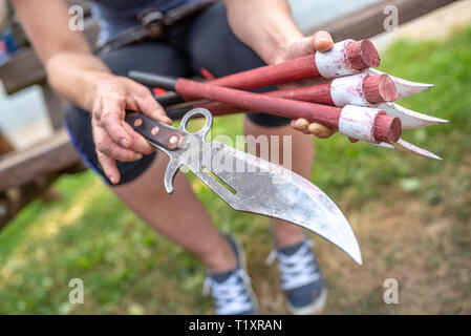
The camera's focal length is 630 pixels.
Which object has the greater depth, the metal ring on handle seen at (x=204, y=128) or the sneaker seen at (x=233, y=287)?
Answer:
the sneaker
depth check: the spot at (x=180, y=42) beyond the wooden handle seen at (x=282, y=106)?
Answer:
yes
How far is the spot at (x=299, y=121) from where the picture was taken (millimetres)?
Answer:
around 801mm
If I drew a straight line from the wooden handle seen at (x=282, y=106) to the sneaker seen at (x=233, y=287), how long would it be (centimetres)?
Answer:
around 44.6cm
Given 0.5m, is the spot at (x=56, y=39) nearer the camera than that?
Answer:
no
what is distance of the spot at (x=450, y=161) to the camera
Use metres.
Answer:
around 1.290m
